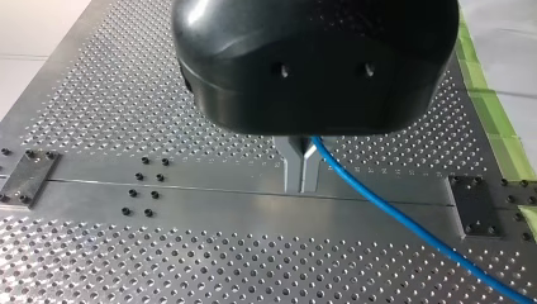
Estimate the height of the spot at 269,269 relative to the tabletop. Approx. 0.0cm.
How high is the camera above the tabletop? Approx. 43.9cm.
